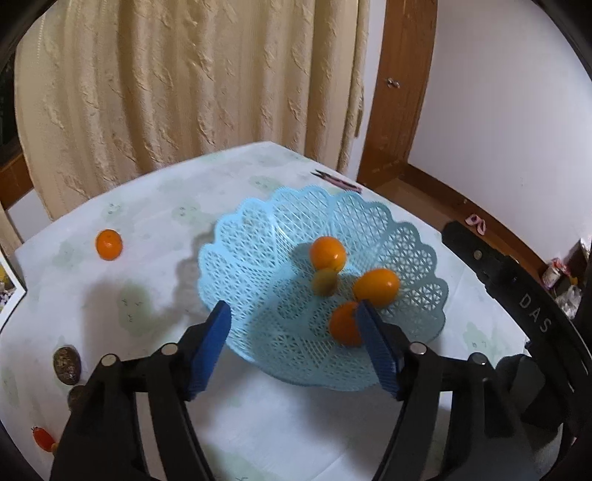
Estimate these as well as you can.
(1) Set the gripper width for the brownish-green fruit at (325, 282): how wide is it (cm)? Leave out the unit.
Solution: 2.4
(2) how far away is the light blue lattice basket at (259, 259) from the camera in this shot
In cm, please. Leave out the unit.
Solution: 23.3
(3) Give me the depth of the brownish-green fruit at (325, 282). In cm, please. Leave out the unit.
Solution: 20.8
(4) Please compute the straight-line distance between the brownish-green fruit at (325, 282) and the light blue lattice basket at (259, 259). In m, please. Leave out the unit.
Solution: 0.071
